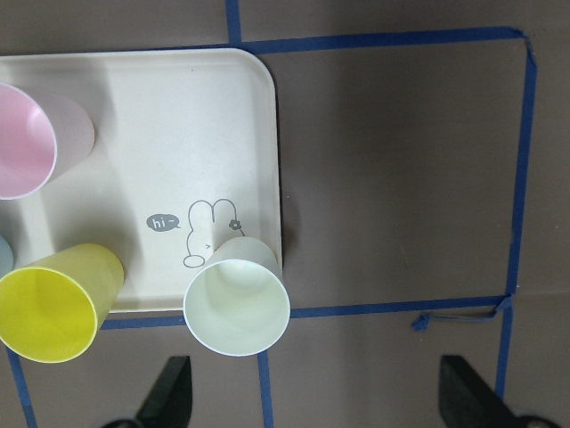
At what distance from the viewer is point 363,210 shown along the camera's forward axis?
0.366m

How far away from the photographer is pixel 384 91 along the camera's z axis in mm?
339

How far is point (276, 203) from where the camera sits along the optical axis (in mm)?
360

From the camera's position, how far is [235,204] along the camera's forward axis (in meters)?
0.361

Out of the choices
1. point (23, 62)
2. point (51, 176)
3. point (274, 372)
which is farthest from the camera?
point (274, 372)

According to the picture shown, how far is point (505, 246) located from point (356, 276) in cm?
13.9

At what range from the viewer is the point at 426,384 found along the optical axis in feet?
1.371

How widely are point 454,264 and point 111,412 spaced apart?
0.367 meters

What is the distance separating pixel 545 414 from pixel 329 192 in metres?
0.337

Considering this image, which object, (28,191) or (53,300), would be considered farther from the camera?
(53,300)

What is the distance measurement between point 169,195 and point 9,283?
0.133 meters

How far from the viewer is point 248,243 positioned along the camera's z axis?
0.343m

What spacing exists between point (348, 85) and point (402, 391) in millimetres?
304

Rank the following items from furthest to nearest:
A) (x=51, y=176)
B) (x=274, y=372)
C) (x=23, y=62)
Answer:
(x=274, y=372), (x=23, y=62), (x=51, y=176)

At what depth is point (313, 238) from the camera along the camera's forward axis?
1.221 feet

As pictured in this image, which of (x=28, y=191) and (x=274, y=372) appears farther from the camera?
(x=274, y=372)

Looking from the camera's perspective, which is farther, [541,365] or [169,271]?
[541,365]

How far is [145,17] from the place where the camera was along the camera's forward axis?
31.8cm

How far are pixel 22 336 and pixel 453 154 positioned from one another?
367 mm

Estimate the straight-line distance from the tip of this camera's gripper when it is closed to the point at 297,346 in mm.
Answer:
251

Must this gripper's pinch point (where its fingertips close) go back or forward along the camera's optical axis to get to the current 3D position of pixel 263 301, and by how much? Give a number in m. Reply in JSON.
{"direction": "forward", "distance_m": 0.191}

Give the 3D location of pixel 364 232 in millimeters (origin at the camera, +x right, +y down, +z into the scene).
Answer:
(70, 15, 372)

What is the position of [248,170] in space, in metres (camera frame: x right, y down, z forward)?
(-0.033, -0.038, 0.353)

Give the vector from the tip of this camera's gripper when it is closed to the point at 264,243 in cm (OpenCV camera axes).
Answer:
(-3.2, -3.2, 21.1)

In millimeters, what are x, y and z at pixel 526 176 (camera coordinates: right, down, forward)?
(210, -34, 362)

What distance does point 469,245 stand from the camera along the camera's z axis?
0.378m

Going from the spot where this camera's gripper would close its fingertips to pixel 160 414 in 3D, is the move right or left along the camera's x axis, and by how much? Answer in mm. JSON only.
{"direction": "left", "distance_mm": 46}
